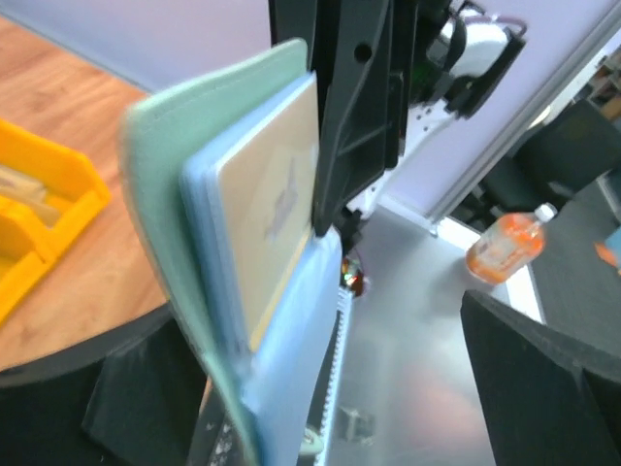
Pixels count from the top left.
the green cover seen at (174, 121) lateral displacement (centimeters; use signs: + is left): 3.1
